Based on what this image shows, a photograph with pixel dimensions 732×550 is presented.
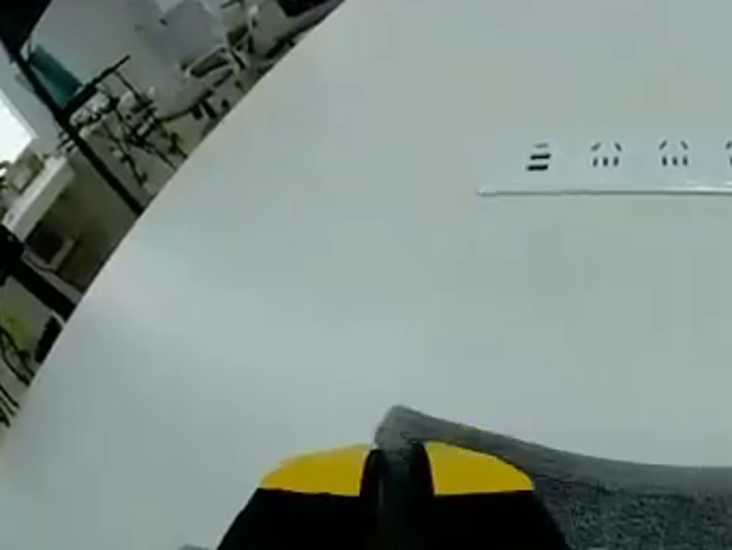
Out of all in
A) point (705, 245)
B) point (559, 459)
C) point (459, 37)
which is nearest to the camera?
point (559, 459)

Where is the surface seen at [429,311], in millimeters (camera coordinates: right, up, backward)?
(34, -20, -245)

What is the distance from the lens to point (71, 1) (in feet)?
9.841

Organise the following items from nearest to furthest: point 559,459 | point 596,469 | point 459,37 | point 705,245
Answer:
1. point 596,469
2. point 559,459
3. point 705,245
4. point 459,37

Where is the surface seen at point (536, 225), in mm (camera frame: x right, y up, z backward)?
(96, 27, -244)

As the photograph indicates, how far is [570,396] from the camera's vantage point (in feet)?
0.583

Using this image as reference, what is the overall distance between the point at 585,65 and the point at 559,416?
0.289 metres

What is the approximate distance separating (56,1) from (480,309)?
471.6cm

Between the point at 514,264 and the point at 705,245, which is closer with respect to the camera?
the point at 705,245

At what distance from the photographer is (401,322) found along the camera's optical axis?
0.820 feet

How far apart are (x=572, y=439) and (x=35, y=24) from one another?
183.2 centimetres

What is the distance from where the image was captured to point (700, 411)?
141 millimetres

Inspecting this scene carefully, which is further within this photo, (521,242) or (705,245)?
(521,242)

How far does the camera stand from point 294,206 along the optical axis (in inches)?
14.93

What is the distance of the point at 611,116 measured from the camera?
265mm

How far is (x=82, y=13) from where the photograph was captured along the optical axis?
311.0cm

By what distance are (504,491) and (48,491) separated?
0.414 meters

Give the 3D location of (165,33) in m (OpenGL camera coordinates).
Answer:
(-1.513, 1.769, -2.785)

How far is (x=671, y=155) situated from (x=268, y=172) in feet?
1.193

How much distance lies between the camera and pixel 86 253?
304.6 centimetres

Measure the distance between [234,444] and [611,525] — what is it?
207 mm

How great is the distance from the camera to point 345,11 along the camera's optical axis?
0.768 m

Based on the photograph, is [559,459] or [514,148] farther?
[514,148]
